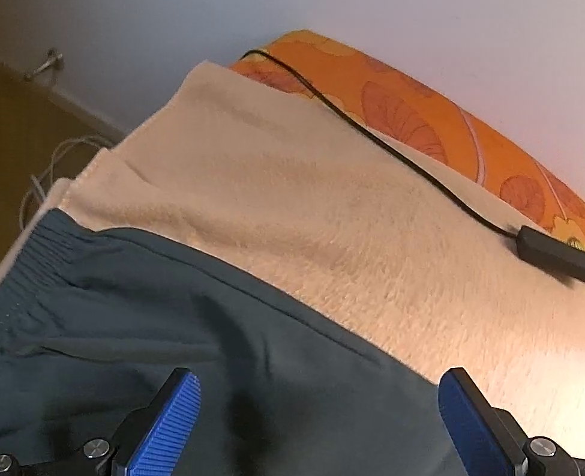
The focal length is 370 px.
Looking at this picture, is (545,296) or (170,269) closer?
(170,269)

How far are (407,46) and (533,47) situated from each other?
101 mm

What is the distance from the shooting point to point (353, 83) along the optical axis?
0.253 meters

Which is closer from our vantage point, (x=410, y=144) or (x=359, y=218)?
(x=359, y=218)

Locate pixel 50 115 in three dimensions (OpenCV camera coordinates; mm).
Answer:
(-502, -265, 616)

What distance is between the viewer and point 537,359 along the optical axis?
0.164 meters

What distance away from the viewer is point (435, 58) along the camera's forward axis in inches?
10.01

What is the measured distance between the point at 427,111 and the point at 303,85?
9.5 cm

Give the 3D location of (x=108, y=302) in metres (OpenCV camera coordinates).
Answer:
(-0.074, 0.024, 0.134)

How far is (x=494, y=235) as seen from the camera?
20.2 cm

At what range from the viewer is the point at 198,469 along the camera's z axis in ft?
0.370

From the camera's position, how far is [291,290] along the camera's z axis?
0.522 ft

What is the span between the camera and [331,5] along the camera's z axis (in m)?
0.265

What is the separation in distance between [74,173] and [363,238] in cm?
58.4

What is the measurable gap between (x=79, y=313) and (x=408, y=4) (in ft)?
0.947

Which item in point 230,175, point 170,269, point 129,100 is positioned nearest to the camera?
point 170,269

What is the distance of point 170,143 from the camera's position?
188 millimetres

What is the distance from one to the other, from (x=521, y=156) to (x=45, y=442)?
351 mm

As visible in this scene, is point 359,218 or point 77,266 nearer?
point 77,266

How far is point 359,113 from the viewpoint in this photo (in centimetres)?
23.3

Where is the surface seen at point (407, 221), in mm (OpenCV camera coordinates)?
(61, -10, 192)

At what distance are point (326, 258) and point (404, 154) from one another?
0.094 meters

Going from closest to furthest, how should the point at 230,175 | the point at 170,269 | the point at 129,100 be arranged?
the point at 170,269
the point at 230,175
the point at 129,100
